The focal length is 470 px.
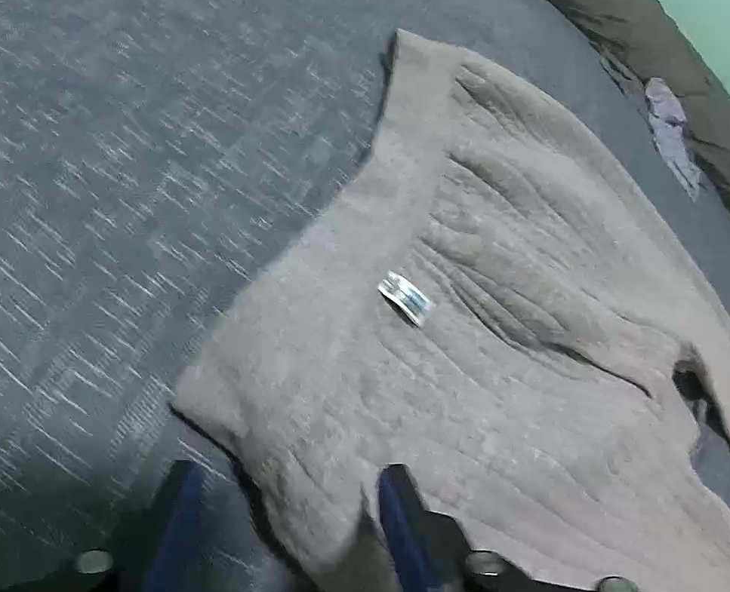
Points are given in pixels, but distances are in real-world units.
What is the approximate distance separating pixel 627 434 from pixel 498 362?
0.381 feet

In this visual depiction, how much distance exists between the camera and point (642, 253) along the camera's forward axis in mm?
348

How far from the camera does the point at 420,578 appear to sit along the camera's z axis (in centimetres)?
7.8

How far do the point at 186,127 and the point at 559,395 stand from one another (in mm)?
218

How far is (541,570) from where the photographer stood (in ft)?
0.602

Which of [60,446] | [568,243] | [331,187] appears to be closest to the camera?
[60,446]

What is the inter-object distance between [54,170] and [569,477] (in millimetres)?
264

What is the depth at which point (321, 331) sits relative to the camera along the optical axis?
0.541ft

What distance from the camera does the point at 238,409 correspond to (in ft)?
0.460

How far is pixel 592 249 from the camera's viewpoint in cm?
29.4

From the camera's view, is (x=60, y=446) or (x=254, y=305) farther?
(x=254, y=305)

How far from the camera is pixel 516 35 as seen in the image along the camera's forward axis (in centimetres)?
48.2

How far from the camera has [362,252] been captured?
0.640 ft

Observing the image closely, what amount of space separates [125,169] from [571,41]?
0.745 metres

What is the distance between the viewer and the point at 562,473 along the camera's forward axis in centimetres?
20.4

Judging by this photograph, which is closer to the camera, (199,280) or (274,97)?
(199,280)

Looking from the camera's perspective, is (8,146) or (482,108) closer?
(8,146)

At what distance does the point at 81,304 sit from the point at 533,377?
19.9cm

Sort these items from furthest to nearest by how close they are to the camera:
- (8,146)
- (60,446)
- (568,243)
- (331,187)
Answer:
(568,243)
(331,187)
(8,146)
(60,446)

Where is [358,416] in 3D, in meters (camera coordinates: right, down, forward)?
(-0.002, 0.042, 0.161)

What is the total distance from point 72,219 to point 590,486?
0.877ft

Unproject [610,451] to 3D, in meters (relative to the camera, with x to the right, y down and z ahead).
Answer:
(0.143, 0.081, 0.232)

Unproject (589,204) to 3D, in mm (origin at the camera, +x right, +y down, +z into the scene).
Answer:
(161, -68, 307)
